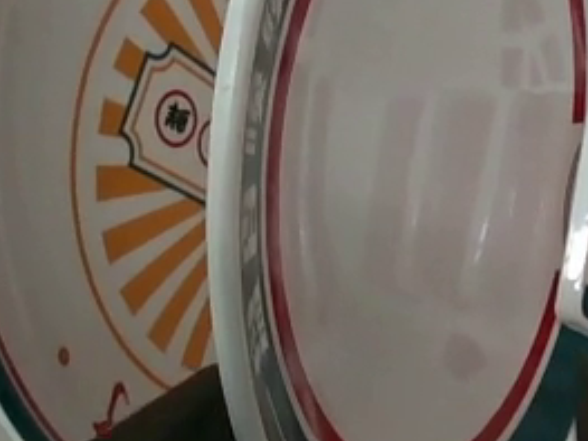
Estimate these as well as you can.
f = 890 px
Comparing pixel (551,137) with the orange-centred plate seen at (133,171), the nearer to the camera is the orange-centred plate seen at (133,171).
Comparing pixel (59,68) with pixel (188,269), the nearer to the camera is pixel (59,68).
From the orange-centred plate seen at (133,171) to pixel (188,269) it is 0.03 m.
The camera depth at pixel (358,421) is 0.16 m.
